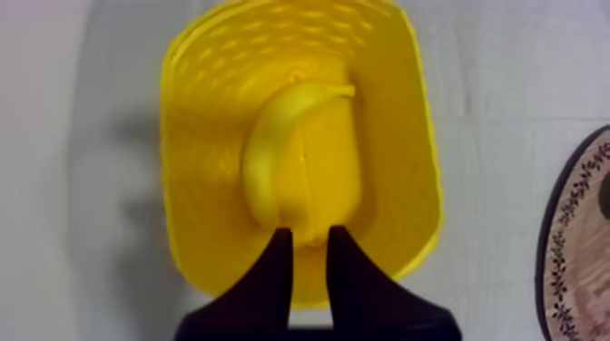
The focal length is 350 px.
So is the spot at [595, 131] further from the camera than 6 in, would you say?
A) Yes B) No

A) Yes

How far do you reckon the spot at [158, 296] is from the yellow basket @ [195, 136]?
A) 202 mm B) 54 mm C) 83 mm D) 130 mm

A) 202 mm

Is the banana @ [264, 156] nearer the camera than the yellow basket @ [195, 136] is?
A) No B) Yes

A) No

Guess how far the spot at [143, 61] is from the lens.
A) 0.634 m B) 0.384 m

B) 0.384 m

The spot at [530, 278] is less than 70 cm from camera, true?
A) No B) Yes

B) Yes

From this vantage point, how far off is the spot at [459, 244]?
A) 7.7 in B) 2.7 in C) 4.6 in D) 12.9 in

D) 12.9 in

